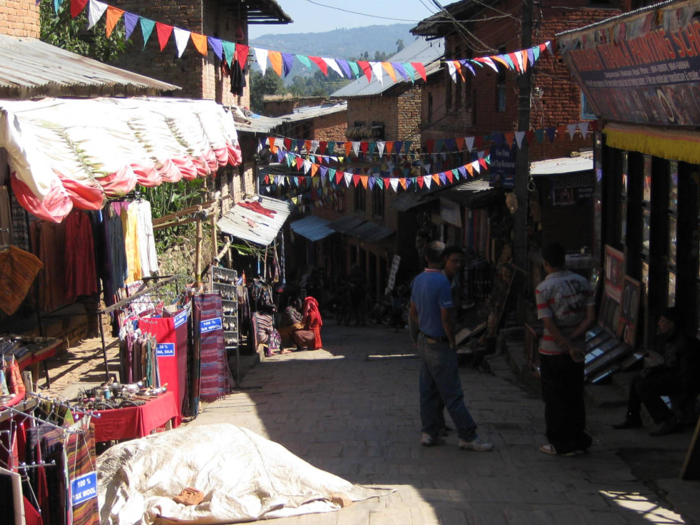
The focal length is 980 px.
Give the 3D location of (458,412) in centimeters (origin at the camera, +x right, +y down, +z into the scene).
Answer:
(94, 131, 847)

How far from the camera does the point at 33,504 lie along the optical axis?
5.78m

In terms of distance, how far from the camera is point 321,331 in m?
26.0

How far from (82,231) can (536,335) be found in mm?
5869

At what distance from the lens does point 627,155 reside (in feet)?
43.3

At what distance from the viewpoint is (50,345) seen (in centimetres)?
1028

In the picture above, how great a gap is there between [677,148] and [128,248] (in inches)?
245

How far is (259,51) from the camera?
11.9 metres

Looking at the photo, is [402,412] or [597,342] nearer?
[402,412]

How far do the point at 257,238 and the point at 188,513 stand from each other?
14.3 m

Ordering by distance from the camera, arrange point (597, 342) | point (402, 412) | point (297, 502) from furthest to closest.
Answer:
point (597, 342)
point (402, 412)
point (297, 502)

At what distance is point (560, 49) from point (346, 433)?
6900mm

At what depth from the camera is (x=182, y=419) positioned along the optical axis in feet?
34.5

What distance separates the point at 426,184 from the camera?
888 inches

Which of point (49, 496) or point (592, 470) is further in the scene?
point (592, 470)

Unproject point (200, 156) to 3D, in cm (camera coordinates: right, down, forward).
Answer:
(-161, -115, 1065)

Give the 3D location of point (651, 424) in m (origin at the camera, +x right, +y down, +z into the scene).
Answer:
(2.99, 1.60, 9.59)

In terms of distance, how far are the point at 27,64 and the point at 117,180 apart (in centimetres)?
312

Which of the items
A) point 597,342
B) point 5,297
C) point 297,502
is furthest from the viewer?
point 597,342

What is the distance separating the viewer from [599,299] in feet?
46.3

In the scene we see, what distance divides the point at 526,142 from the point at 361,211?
23585mm

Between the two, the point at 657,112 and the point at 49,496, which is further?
the point at 657,112

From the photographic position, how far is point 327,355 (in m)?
18.3
